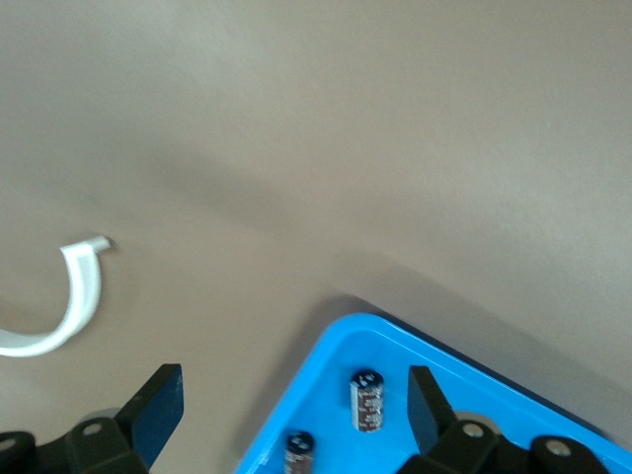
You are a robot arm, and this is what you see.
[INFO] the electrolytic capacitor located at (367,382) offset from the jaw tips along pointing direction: 0.17 metres
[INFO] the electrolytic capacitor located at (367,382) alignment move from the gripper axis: right: 0.05 metres / down: 0.08 metres
